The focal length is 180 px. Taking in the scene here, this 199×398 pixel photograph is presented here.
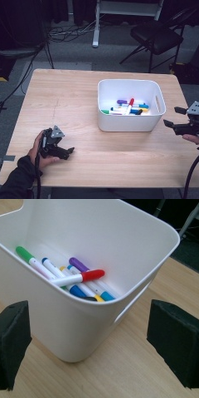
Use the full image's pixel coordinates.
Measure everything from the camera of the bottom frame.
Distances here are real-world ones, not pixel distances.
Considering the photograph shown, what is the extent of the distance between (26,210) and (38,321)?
0.231 metres

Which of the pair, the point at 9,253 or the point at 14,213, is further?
the point at 14,213

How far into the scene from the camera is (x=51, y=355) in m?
0.241

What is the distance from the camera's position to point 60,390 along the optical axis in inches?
8.60

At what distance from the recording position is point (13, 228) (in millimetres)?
312

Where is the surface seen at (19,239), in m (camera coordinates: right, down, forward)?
(-0.158, -0.117, 0.336)

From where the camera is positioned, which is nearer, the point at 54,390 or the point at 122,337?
the point at 54,390

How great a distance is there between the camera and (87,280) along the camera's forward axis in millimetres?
326

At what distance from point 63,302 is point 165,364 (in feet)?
0.691

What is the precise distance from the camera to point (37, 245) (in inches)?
14.34

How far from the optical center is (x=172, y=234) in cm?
23.6

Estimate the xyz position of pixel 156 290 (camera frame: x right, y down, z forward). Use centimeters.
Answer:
(11.1, -1.6, 38.0)

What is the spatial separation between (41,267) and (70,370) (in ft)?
0.611

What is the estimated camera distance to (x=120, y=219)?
266 millimetres

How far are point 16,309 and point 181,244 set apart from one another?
2.033m

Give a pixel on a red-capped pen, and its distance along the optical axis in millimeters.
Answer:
[78, 278], 314 millimeters

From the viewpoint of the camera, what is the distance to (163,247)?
25.1cm
